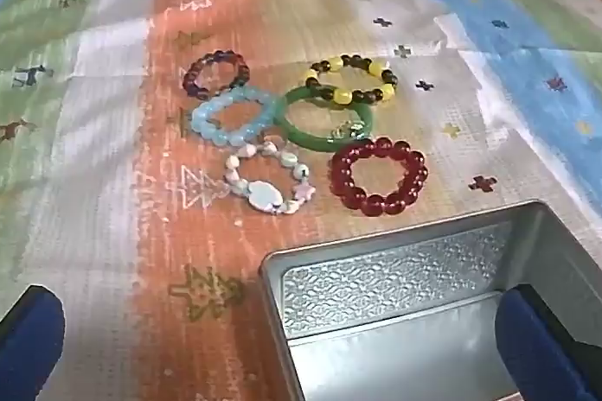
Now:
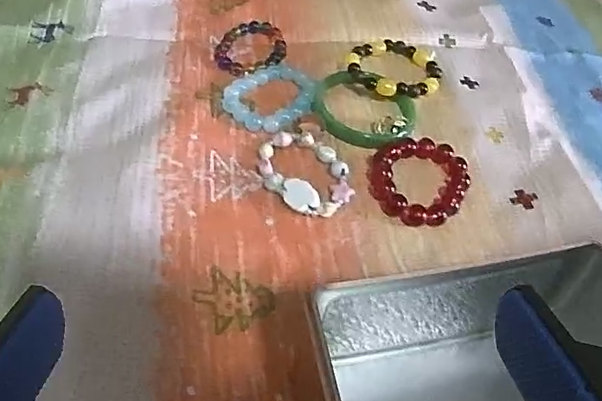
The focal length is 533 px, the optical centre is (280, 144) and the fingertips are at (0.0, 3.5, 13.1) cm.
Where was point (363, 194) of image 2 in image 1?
[325, 191]
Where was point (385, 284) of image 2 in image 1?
[329, 250]
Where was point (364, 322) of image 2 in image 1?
[323, 295]
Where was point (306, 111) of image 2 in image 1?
[269, 124]
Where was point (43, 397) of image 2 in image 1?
[45, 390]
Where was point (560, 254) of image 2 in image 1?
[504, 213]
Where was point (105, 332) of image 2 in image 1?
[88, 328]
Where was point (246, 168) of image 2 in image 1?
[214, 178]
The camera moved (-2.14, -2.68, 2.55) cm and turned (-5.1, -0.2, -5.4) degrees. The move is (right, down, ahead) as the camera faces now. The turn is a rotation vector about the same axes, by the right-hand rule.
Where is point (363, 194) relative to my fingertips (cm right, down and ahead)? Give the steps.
In image 1: (325, 191)
Lens distortion: small
Without the rotation = (325, 191) rotated by (5.1, 0.2, 5.4) degrees = (324, 148)
Shift in y = 148 - 194 = -46 px
Pixels from centre = 148 - 144 = 4 px
Depth = (focal length * move down - pixels from centre * move ahead) / shift = (533 * (-2.68) - 4 * 2.55) / (-46) = (-1428.44 - 10.2) / (-46) = -1438.64 / (-46) = 31.3 cm
Right of the camera = (x - centre x) * depth / focal length = (363 - 280) * 31.3 / 533 = 4.9 cm
Down from the camera = (y - centre y) * depth / focal length = (194 - 144) * 31.3 / 533 = 2.9 cm
From the fingertips = (right, down, depth) - fingertips = (4.9, 2.9, 31.3) - (0.0, 3.5, 13.1) = (4.9, -0.6, 18.2) cm
Would the fingertips close on that exact spot? no
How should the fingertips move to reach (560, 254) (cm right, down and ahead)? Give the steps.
In image 1: (504, 213)
Lens distortion: too large to triangulate
Depth by eye ~ 20.9 cm
Right of the camera ~ 12.4 cm
Down from the camera ~ 4.9 cm
From the fingertips = (right, down, depth) - fingertips = (12.4, 4.9, 20.9) - (0.0, 3.5, 13.1) = (12.4, 1.4, 7.8) cm
Would the fingertips close on that exact spot? no
